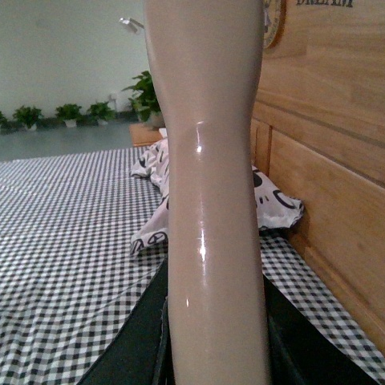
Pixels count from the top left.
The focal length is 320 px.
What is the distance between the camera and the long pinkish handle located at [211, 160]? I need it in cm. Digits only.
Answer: 8.5
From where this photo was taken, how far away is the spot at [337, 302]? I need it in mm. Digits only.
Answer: 638
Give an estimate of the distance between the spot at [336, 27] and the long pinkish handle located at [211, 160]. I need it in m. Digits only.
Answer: 0.603
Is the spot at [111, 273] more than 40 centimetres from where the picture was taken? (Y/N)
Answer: Y
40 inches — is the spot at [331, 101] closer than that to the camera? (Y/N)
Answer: Y
